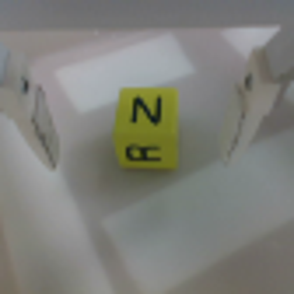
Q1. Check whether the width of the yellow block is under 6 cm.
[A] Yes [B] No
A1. [A]

